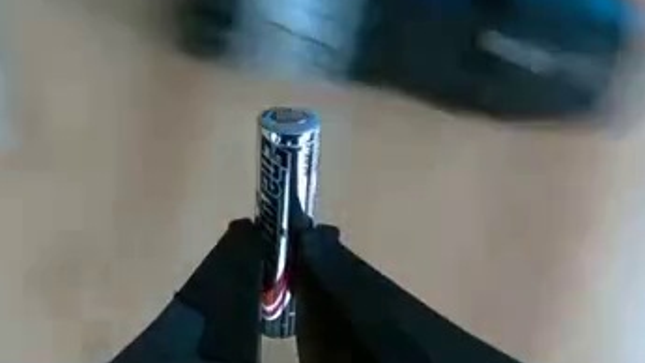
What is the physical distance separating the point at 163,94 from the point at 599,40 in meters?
0.103

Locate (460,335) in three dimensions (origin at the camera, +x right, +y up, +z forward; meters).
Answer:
(0.015, -0.017, 0.070)

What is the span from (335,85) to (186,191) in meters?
0.044

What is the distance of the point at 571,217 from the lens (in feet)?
0.559

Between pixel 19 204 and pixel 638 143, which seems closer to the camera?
pixel 19 204

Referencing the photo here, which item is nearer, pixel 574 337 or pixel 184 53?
pixel 184 53

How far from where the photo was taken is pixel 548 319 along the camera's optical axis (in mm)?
175

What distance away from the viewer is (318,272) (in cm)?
8.6

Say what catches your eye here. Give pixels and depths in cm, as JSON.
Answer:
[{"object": "battery", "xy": [286, 195], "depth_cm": 10.0}]

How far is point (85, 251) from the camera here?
0.143 m

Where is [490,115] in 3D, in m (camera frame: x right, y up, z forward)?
(0.040, 0.016, 0.156)

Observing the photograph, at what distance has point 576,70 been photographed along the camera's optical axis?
15.3 cm

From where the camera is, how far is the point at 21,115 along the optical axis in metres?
0.133

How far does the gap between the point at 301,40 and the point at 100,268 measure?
0.074 m

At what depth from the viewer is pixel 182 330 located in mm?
67

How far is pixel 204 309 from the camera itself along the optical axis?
0.239 feet

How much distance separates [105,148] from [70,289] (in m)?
0.036
